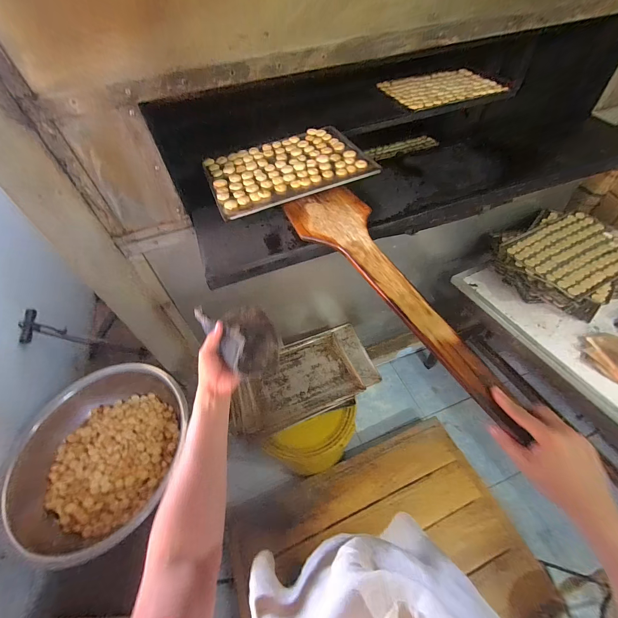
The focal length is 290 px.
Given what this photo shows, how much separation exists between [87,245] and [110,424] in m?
0.859

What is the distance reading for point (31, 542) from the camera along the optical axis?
1022mm

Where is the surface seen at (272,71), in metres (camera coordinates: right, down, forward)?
(-0.080, -0.524, 0.642)

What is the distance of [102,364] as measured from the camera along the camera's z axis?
1692 millimetres

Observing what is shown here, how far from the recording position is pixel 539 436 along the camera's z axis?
39.0 cm

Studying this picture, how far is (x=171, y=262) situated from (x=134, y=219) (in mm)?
154

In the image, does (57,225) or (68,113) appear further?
(57,225)

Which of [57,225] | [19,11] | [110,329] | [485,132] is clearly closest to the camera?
[19,11]

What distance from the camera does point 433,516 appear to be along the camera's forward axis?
127.0 centimetres

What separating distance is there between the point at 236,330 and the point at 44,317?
1.537 m

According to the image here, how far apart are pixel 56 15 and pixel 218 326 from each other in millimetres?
591

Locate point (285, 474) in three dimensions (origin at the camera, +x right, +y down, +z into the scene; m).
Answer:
(-0.114, 0.805, 1.411)

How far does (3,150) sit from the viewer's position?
1.854 ft

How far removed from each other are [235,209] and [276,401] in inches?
30.96

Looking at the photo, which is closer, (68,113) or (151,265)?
(68,113)

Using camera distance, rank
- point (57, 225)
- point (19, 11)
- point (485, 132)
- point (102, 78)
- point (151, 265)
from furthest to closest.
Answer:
point (485, 132)
point (151, 265)
point (57, 225)
point (102, 78)
point (19, 11)

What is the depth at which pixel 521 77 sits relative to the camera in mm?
1172

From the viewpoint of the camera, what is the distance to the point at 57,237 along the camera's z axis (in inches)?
28.20

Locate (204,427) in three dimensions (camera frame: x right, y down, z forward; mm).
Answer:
(-177, 200, 493)

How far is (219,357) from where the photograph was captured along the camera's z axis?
0.562m

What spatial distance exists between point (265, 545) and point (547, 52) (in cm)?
226.9

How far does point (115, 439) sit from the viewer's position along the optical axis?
3.877 feet

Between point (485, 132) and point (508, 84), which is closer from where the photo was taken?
point (508, 84)
